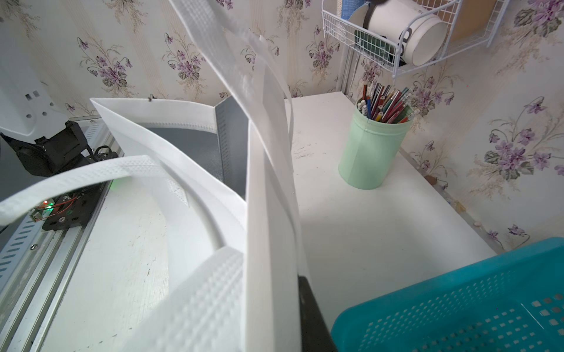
(1) Which direction, left or right, aligns the end effector with the teal basket at x=492, y=306?
Solution: In the photo, the teal basket at x=492, y=306 is found to the right of the gripper.
(2) Which direction, left or right, aligns the end effector with the pencil cup at x=374, y=138?
Solution: In the photo, the pencil cup at x=374, y=138 is found to the right of the gripper.
(3) How far in front of the end effector tip, along its axis, is the pencil cup at x=374, y=138? Roughly is fine.
Solution: Along the tool axis, the pencil cup at x=374, y=138 sits beyond the tool tip by 0.28 m.
(4) The teal basket at x=492, y=306 — how far ahead of the fingertips along the approach axis? Roughly is fine.
Solution: Ignoring sideways offset, the teal basket at x=492, y=306 is ahead of the fingertips along the tool axis by 0.12 m.
